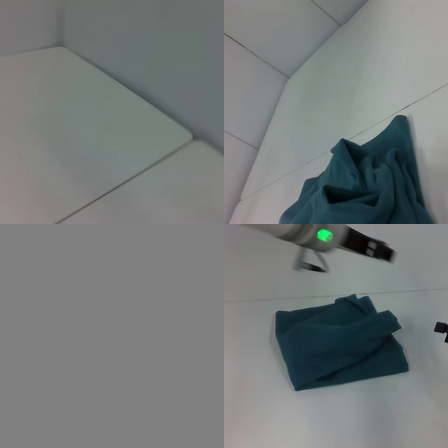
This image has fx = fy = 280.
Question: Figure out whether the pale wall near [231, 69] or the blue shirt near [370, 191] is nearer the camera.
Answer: The blue shirt sits closer.

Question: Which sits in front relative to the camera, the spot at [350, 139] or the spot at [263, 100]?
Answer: The spot at [350, 139] is nearer the lens.

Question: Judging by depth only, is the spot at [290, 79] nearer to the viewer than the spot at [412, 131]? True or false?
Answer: false

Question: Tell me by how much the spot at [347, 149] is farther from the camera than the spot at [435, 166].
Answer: Looks like 0.054m.

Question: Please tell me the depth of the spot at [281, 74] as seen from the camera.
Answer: Roughly 1.270m.

